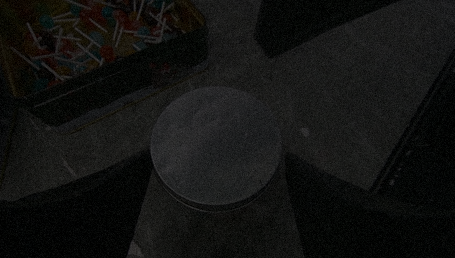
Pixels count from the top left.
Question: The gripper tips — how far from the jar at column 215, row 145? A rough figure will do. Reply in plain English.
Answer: The straight-line distance between the gripper tips and the jar at column 215, row 145 is 11 millimetres.

